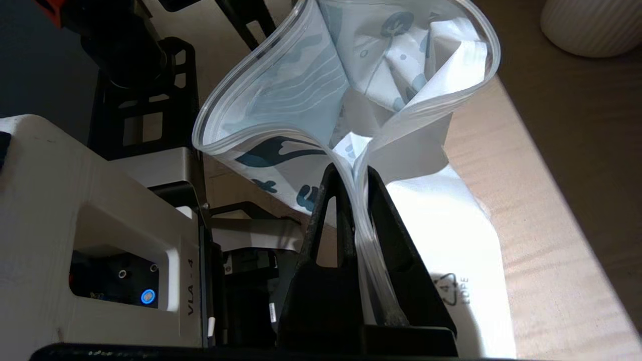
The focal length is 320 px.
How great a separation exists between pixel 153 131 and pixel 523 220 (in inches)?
17.85

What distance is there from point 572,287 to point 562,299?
1.2 centimetres

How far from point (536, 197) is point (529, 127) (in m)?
0.07

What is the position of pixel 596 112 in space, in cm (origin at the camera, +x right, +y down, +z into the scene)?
(23.7, -6.0, 27.8)

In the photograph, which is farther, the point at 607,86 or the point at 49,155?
the point at 607,86

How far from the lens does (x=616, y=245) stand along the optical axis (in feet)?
0.76

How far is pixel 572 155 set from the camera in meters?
0.26

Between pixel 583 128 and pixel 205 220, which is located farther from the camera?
pixel 205 220

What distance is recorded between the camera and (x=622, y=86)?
0.28 metres

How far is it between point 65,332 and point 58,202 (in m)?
0.07

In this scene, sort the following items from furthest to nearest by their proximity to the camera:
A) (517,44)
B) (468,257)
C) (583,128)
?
(517,44) > (583,128) > (468,257)

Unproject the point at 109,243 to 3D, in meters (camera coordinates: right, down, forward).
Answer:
(-0.185, 0.054, 0.277)

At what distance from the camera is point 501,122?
28.4 cm

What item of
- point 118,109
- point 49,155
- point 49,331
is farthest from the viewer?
point 118,109

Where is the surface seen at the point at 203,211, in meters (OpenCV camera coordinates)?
(-0.157, 0.040, 0.424)

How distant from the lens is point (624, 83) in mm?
287

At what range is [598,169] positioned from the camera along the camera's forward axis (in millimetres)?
256

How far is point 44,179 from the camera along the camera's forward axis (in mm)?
181

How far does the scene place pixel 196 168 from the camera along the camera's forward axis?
1.414ft

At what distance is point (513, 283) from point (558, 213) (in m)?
0.07

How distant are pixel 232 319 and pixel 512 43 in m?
0.75

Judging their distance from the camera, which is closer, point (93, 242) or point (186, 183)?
point (93, 242)

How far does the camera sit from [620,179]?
0.823 ft
